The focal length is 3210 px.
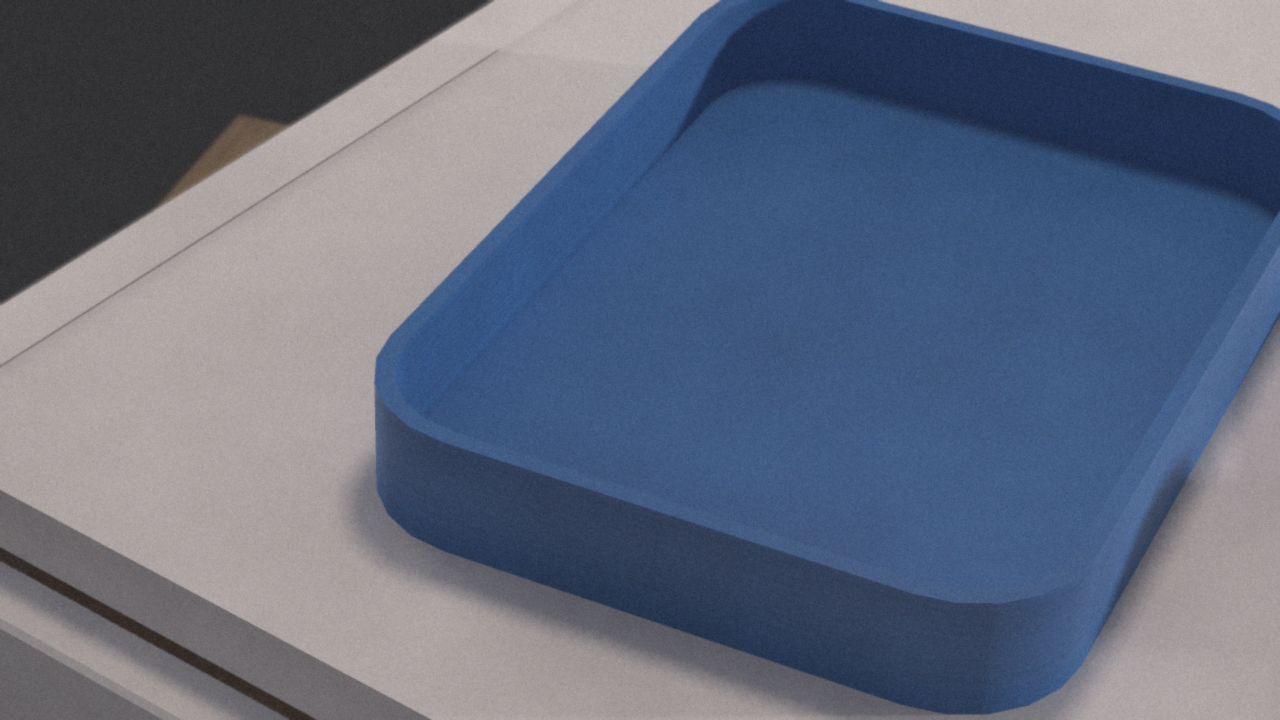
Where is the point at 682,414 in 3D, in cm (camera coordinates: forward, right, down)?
(52.8, 0.7, 0.9)

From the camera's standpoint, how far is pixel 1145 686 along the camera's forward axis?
48.1 centimetres

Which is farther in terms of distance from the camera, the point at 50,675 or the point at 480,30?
the point at 480,30

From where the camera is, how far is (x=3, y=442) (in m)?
0.521

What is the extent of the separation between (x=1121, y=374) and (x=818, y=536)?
0.070m

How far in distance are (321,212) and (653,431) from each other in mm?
90

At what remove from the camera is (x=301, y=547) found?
501 millimetres

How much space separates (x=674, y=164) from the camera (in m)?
0.590

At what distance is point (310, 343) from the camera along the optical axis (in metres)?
0.546

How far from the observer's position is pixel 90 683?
49.9 centimetres

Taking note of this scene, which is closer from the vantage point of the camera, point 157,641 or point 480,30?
point 157,641

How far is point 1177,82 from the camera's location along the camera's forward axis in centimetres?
58.4

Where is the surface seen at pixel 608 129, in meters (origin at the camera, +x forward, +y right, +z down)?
(0.564, -0.006, -0.040)

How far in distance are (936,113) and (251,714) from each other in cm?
19.3

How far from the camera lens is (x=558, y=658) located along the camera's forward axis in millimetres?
482

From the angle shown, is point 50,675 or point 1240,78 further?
point 1240,78

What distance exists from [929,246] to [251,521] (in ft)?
0.451
